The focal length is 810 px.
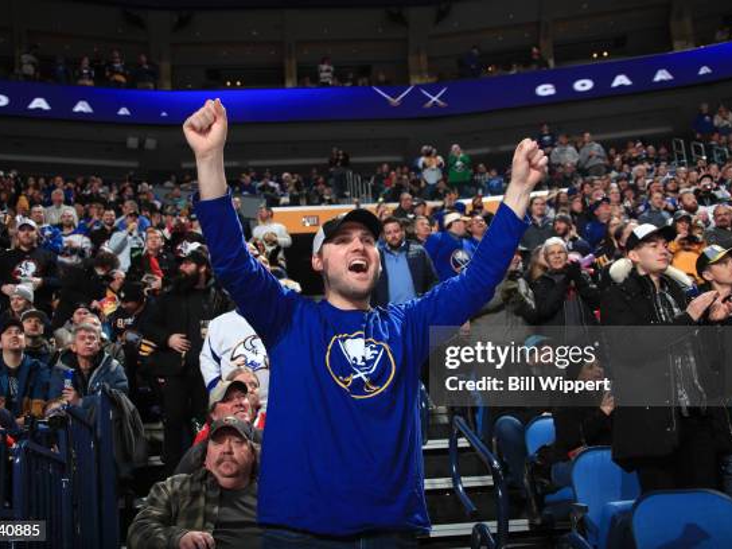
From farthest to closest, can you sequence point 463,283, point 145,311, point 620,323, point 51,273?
point 51,273, point 145,311, point 620,323, point 463,283

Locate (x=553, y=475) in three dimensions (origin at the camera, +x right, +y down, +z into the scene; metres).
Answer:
(1.06, 1.13, 4.60)

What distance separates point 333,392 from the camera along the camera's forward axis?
203cm

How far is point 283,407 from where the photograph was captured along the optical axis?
2046 mm

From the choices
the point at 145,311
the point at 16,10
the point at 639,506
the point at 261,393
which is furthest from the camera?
the point at 16,10

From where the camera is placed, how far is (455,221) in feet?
26.5

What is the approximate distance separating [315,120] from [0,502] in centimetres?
1980

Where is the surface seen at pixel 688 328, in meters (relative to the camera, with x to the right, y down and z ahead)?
(1.50, 0.25, 3.81)

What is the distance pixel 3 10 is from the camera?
22.2 meters

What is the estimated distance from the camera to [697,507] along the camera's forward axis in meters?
3.42

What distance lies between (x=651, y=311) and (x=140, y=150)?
66.9 ft

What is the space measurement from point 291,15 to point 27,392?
2061cm

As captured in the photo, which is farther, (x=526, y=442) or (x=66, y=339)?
(x=66, y=339)

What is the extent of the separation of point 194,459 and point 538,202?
19.6ft

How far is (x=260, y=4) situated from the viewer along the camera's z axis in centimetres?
2393

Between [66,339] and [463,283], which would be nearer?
[463,283]

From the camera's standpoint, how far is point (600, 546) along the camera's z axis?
365cm

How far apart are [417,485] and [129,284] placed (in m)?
5.29

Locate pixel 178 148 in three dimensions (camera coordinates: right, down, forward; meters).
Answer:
(-5.23, -3.50, 22.62)

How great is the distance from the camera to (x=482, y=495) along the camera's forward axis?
5076mm

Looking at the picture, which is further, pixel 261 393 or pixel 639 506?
pixel 261 393

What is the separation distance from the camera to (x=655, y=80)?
21.5 m

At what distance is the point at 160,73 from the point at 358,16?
6.14 m
